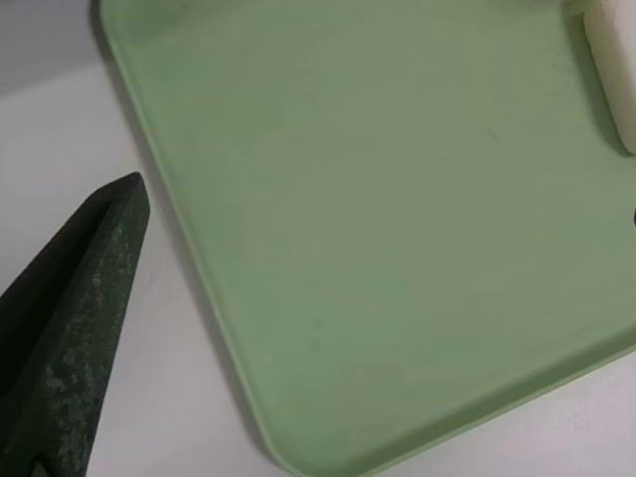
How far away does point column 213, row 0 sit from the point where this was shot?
Maybe 32.4cm.
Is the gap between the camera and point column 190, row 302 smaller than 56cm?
Yes.
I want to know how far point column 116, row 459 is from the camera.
It's about 29.8cm away.
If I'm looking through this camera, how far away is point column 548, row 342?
Its depth is about 31.9cm.
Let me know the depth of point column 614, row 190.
I'd estimate 33.1cm.
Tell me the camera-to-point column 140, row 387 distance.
Point column 140, row 387 sits about 30.2cm away.
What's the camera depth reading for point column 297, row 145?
31.9cm or so.
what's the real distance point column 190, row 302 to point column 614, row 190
About 21.9cm, straight-line.
